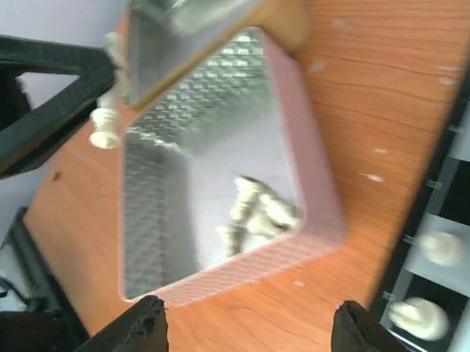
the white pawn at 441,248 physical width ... 2.0 cm
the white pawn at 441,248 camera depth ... 17.8 cm
